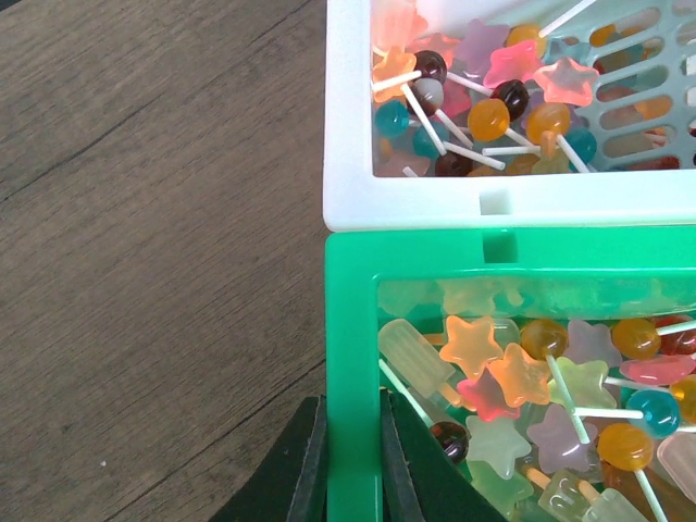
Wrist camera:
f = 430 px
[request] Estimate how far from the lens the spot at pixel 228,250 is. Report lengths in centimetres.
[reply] 17.1 cm
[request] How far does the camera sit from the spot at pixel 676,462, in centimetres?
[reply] 13.2 cm
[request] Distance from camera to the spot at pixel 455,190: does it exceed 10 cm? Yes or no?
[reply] no
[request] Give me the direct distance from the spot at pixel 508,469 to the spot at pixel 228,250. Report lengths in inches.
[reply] 5.0 in
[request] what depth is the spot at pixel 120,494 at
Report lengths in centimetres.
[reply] 15.2 cm
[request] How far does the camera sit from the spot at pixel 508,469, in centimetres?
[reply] 13.5 cm
